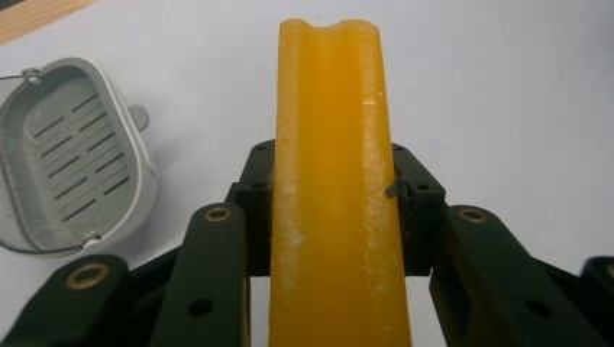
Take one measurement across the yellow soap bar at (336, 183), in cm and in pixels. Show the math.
Actual size ~ 3.1 cm
Endpoints: (274, 183), (391, 183)
Size in the image = 391 - 274 = 117 px
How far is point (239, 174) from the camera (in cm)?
23.5
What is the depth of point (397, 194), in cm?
8.3
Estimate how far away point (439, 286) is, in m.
0.08
